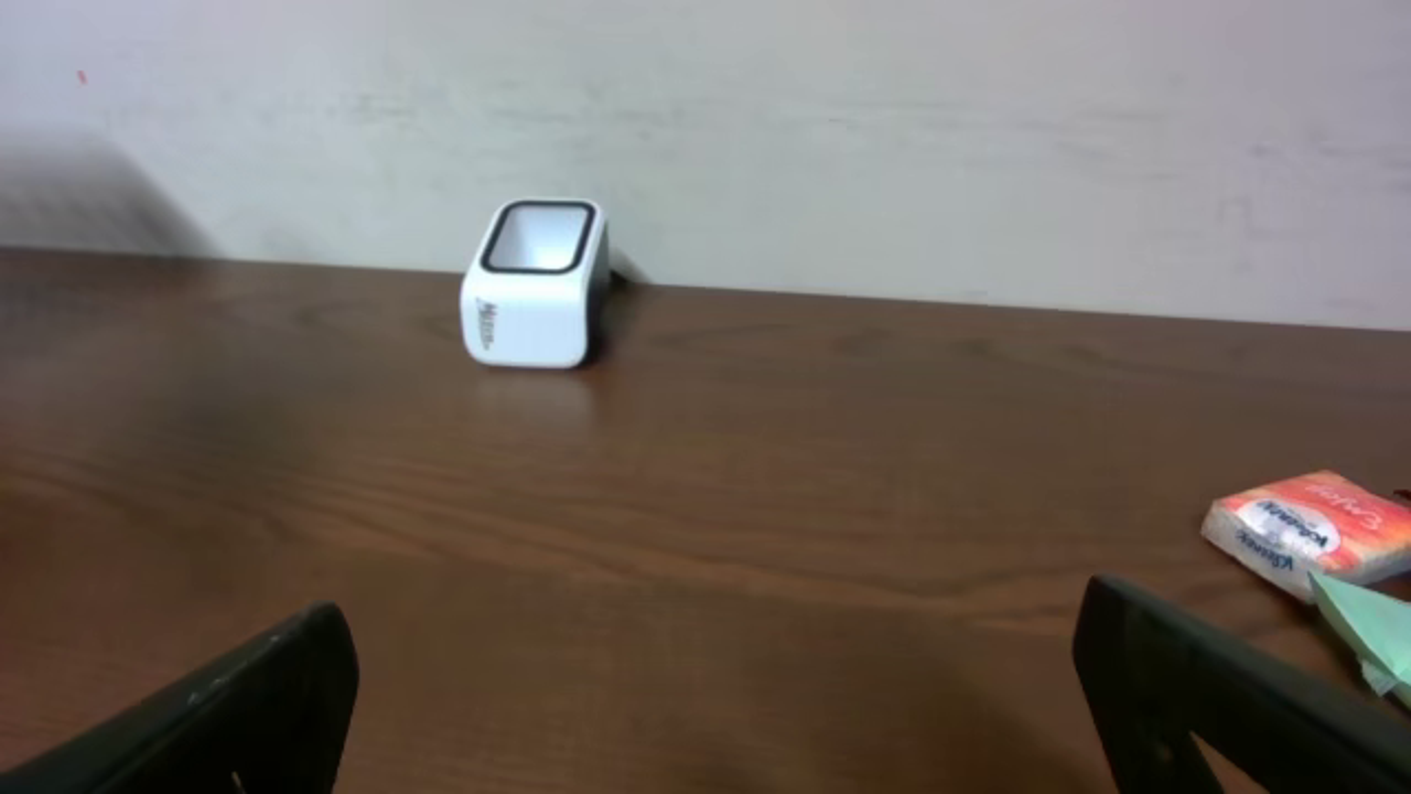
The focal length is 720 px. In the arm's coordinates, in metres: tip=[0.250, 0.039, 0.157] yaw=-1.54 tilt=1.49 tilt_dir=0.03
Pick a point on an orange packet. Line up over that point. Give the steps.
Orange packet: at (1310, 526)
Going straight down, the gripper lands: below the image
Gap right in the image ≈ 0.284 m
Gap up in the image ≈ 0.198 m
Image right, in the arm's axes = (cos(yaw), sin(yaw)) = (cos(-1.54), sin(-1.54)) = (0.031, -1.000)
Image up, in the arm's axes = (-sin(yaw), cos(yaw)) = (1.000, 0.031)
Move = gap right × image right + gap up × image up = 0.284 × (0.031, -1.000) + 0.198 × (1.000, 0.031) = (0.207, -0.278) m
New position = tip + move = (0.250, 0.039) + (0.207, -0.278) = (0.457, -0.239) m
Length of the move = √(0.207² + (-0.278)²) = 0.347 m
Lined up before the move (within 0.02 m)? 0.347 ≥ 0.02, so no
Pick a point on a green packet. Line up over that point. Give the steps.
Green packet: at (1376, 618)
Going straight down, the gripper lands: below the image
Gap right in the image ≈ 0.277 m
Gap up in the image ≈ 0.149 m
Image right, in the arm's axes = (cos(yaw), sin(yaw)) = (cos(-1.54), sin(-1.54)) = (0.031, -1.000)
Image up, in the arm's axes = (-sin(yaw), cos(yaw)) = (1.000, 0.031)
Move = gap right × image right + gap up × image up = 0.277 × (0.031, -1.000) + 0.149 × (1.000, 0.031) = (0.158, -0.272) m
New position = tip + move = (0.250, 0.039) + (0.158, -0.272) = (0.408, -0.233) m
Length of the move = √(0.158² + (-0.272)²) = 0.315 m
Lined up before the move (within 0.02 m)? 0.315 ≥ 0.02, so no
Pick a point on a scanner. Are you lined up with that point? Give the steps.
Scanner: at (534, 281)
Going straight down, the gripper lands: below the image
Gap right in the image ≈ -0.116 m
Gap up in the image ≈ 0.391 m
Image right, in the arm's axes = (cos(yaw), sin(yaw)) = (cos(-1.54), sin(-1.54)) = (0.031, -1.000)
Image up, in the arm's axes = (-sin(yaw), cos(yaw)) = (1.000, 0.031)
Move = gap right × image right + gap up × image up = -0.116 × (0.031, -1.000) + 0.391 × (1.000, 0.031) = (0.387, 0.128) m
New position = tip + move = (0.250, 0.039) + (0.387, 0.128) = (0.637, 0.167) m
Length of the move = √(0.387² + 0.128²) = 0.408 m
Lined up (within 0.02 m)? 0.408 ≥ 0.02, so no
